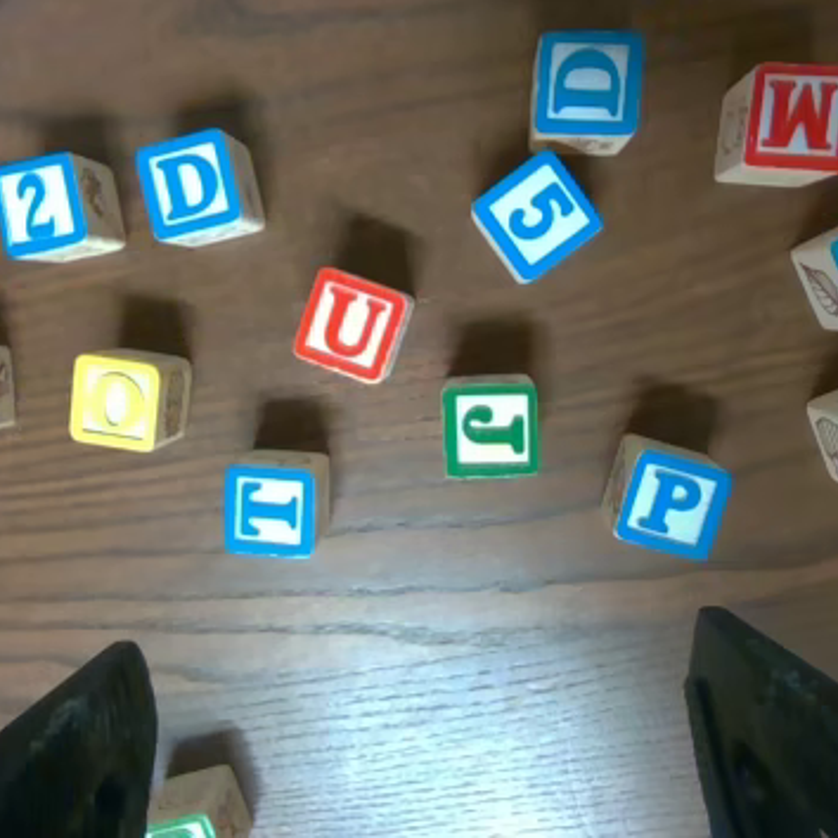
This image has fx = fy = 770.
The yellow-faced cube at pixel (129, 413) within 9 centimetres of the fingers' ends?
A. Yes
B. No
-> B. No
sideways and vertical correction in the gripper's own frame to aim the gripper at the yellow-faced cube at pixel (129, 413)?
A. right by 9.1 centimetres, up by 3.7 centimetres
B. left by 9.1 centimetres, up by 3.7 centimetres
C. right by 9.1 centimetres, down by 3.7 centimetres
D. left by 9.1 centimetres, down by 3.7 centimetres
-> D. left by 9.1 centimetres, down by 3.7 centimetres
